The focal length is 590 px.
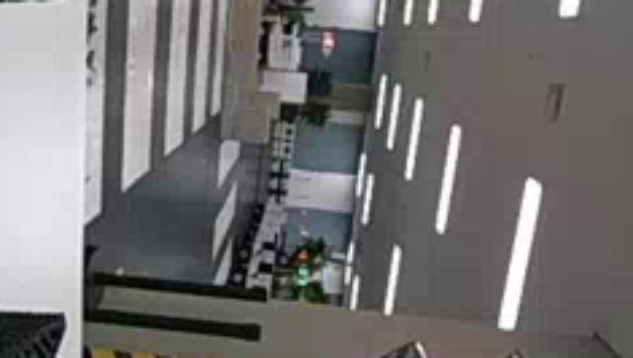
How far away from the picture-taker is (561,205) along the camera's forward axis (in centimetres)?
390.7

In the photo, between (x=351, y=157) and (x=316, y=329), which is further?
(x=351, y=157)

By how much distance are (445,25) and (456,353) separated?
566.0 centimetres

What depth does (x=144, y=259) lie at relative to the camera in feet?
12.723

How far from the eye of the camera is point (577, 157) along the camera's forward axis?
3752 mm

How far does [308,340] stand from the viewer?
2870 mm

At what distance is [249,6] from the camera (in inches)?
284.52

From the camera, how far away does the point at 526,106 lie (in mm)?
4684

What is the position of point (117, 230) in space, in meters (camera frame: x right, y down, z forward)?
(-1.118, 0.286, 3.217)

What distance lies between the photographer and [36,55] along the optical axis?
514mm

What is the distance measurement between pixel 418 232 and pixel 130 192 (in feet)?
17.032

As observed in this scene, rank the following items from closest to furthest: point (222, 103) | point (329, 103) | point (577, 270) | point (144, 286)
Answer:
point (144, 286)
point (577, 270)
point (222, 103)
point (329, 103)

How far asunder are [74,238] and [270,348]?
2.220 m

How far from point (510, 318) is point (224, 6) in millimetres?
4003

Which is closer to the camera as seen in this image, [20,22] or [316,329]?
[20,22]

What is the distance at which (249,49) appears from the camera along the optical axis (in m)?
7.486

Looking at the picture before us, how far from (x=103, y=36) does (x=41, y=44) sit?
234.0 centimetres

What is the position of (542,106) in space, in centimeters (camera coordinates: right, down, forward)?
(164.6, -53.7, 436.5)

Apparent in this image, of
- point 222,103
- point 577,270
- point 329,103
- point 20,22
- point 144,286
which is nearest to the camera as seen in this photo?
point 20,22

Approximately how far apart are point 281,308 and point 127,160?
3.951ft

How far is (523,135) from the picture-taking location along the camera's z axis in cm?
466.0

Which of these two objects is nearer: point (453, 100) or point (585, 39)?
point (585, 39)

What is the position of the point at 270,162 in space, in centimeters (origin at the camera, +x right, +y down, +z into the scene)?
(-96.1, -34.1, 1202.2)
